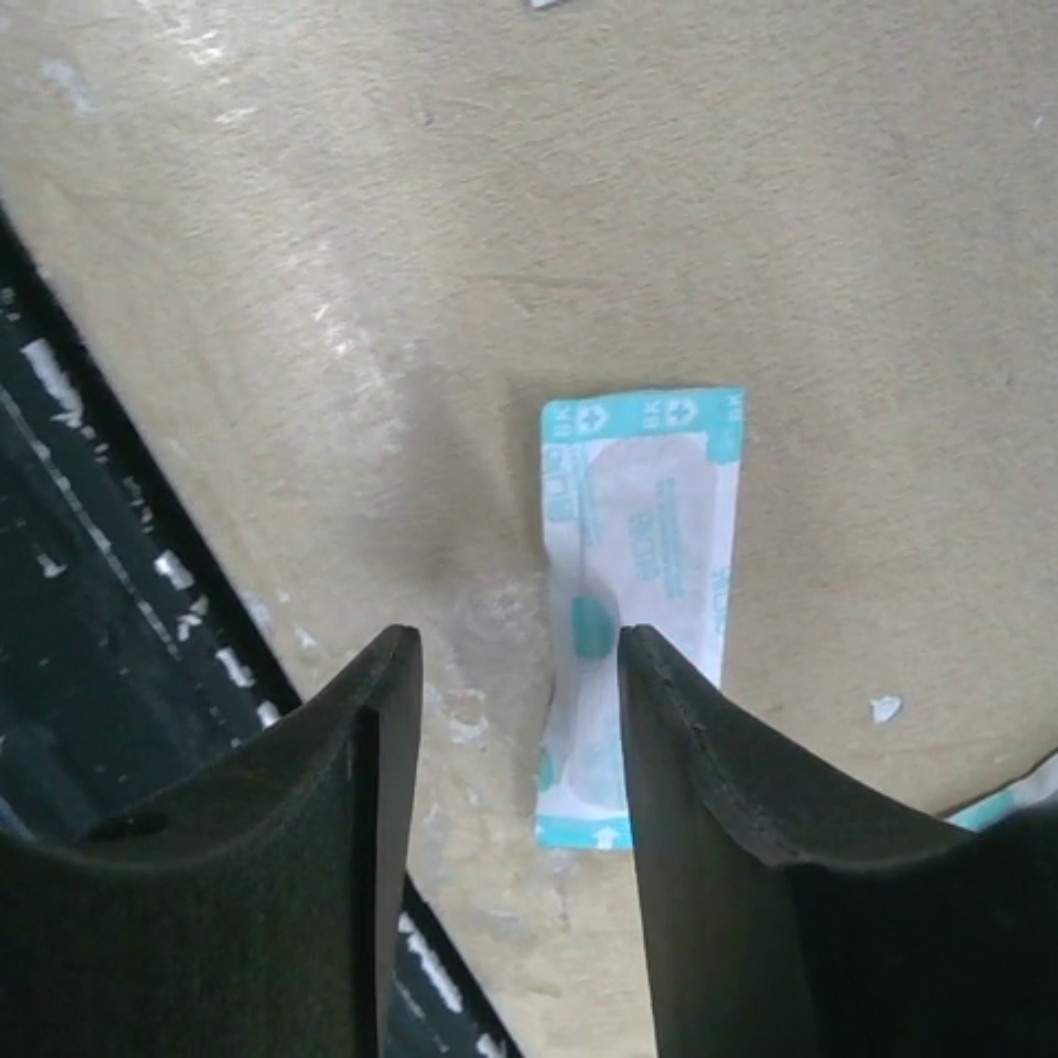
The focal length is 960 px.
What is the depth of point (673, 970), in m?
0.093
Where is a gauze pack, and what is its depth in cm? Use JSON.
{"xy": [644, 450], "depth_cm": 14.8}
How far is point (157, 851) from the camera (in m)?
0.065
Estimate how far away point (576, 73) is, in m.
0.129
